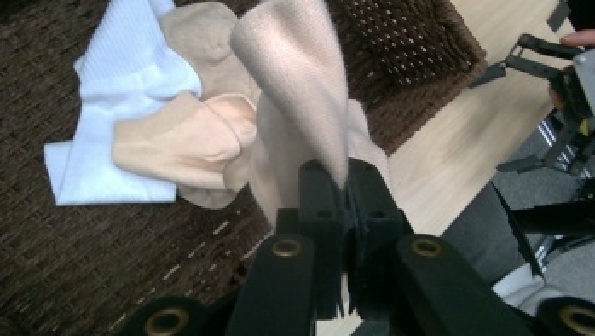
* **distance from the white sock at (121,72) to the surface at (543,200):** 157.4 cm
* **the surface at (367,91) to the surface at (288,224) straight line:** 30.5 cm
* **camera-to-beige sock at (302,72) distance:** 9.2 cm
* **excess range of the surface at (532,41) relative to the white sock at (121,72):** 7.7 cm
* **the surface at (566,244) vs the surface at (26,46) nearer:** the surface at (26,46)
